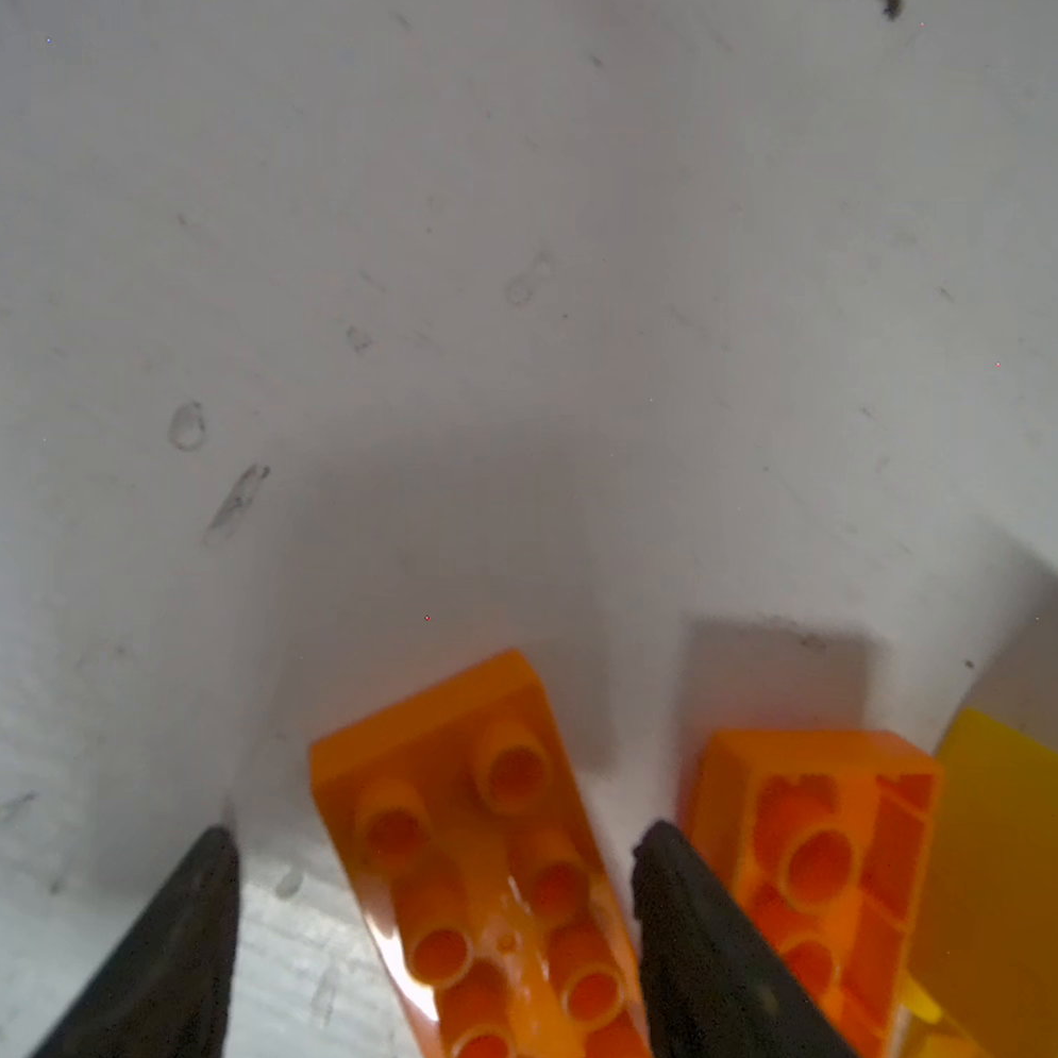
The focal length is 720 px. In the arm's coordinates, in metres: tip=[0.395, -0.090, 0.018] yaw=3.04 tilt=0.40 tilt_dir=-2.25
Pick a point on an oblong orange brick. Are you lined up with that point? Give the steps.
Oblong orange brick: at (480, 877)
Where the gripper would land: (429, 864)
Gap right in the picture: about 0.006 m
Gap up in the picture: about -0.001 m
Picture right, in the arm's axes = (cos(yaw), sin(yaw)) = (cos(3.04), sin(3.04)) = (-0.995, 0.101)
Picture up, in the arm's axes = (-sin(yaw), cos(yaw)) = (-0.101, -0.995)
Move = gap right * picture right + gap up * picture up = 0.006 * (-0.995, 0.101) + (-0.001) * (-0.101, -0.995) = (-0.006, 0.002) m
Goal = tip + move = (0.395, -0.090) + (-0.006, 0.002) = (0.389, -0.088) m
Distance to move = sqrt((-0.006)^2 + 0.002^2) = 0.006 m
Lined up (within 0.02 m)? 0.006 < 0.02, so yes
